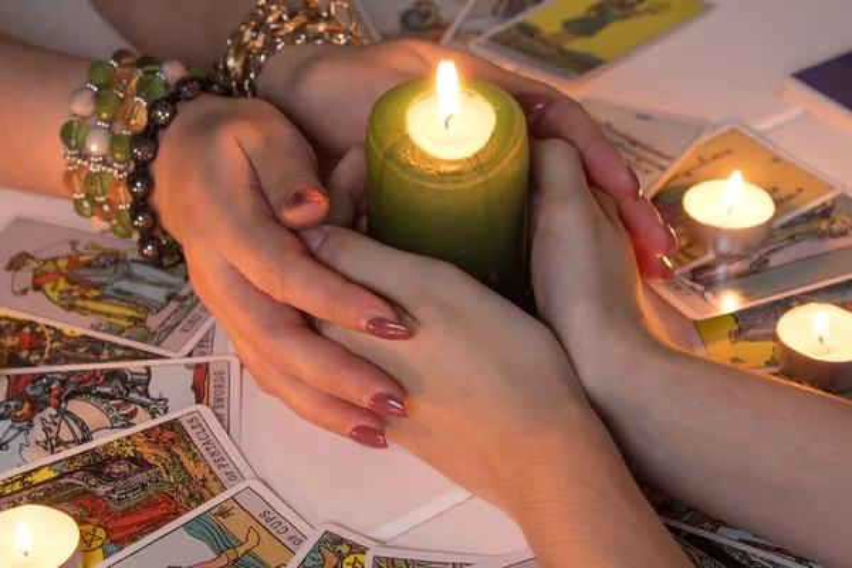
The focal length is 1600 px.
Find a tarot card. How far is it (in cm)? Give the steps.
Location: (770, 266)
Edge pixels: (673, 306), (851, 233)
Span in the image = √((851 - 673)² + (306 - 233)²) = 192 px
Actual span ≈ 8.5 cm
Depth = focal length · actual span / span in the image = 1600 · 8.5 / 192 = 70.8 cm
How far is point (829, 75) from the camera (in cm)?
80.8
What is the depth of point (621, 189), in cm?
67.3
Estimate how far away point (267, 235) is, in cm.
62.4
